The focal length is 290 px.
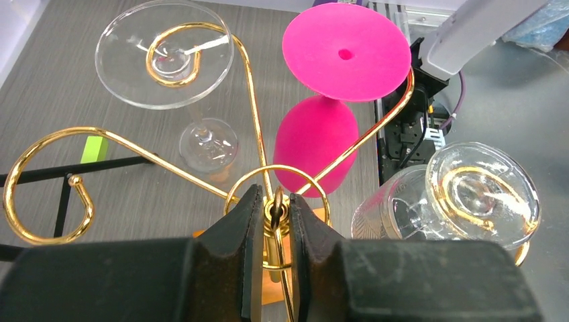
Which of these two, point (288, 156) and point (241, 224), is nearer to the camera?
point (241, 224)

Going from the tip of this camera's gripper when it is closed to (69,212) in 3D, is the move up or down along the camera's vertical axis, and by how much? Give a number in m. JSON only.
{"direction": "down", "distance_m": 0.062}

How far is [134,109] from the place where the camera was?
0.533 m

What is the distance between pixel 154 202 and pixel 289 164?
0.299 m

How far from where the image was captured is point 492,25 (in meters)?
0.347

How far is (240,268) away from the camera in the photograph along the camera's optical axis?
62 mm

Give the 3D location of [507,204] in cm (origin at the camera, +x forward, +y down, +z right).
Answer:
(14.0, 2.1, 10.9)

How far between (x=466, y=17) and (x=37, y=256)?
45.7 cm

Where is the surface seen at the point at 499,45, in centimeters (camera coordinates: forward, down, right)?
(67.7, -27.4, 50.9)

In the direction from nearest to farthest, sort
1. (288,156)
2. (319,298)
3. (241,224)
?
(319,298) < (241,224) < (288,156)

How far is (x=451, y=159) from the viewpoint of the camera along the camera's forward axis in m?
0.146

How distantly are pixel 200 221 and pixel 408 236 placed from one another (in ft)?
1.204

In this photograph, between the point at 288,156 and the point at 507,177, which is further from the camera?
the point at 288,156

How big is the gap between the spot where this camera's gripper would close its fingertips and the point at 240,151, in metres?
0.377

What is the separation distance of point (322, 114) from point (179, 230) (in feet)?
1.080

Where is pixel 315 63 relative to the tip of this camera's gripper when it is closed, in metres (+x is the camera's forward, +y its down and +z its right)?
(0.018, -0.075, 0.021)

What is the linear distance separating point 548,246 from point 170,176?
0.659m

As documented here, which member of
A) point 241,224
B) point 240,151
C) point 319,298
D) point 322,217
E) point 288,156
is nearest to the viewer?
point 319,298

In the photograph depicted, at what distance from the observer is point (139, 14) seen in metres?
0.172

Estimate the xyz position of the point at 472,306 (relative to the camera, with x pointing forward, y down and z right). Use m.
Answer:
(0.030, 0.015, 0.020)

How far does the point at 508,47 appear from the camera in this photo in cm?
67.6

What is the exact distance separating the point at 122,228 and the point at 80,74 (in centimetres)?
32.4

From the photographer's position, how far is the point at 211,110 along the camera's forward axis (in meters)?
0.546

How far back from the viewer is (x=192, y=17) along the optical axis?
178mm

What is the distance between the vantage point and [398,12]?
68.8 cm

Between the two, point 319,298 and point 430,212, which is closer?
point 319,298

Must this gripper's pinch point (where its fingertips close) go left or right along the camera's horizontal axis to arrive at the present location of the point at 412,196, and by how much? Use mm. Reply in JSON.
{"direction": "right", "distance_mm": 74}
